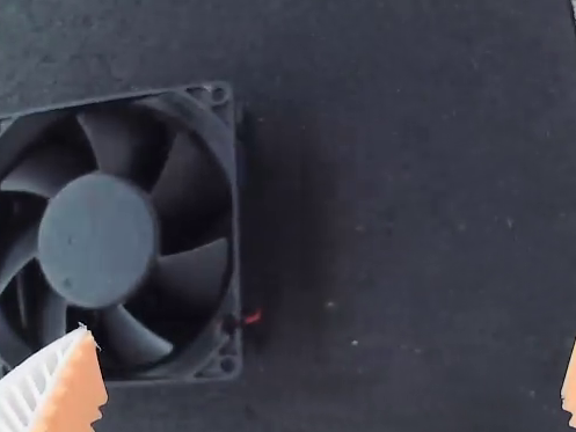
Please estimate how far the cooling fan at x=106, y=236 lies from pixel x=361, y=137. (in mm) Answer in JSON.
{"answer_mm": 96}
In the actual world, pixel x=260, y=59 is how far from pixel x=520, y=405 (mm)? Answer in JSON.
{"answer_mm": 162}
Camera distance of the cooling fan at x=106, y=236 (mm)? Answer in JSON.
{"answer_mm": 194}
What is the distance between the camera and pixel x=260, y=59 (mm)? Answer in JSON.
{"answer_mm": 229}
From this vantage point, how far off is pixel x=279, y=326 (mm)? Answer in JSON.
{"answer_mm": 222}
Distance from camera: which is greater, pixel x=271, y=21 or pixel x=208, y=216? Answer in JSON.
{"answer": "pixel x=271, y=21"}
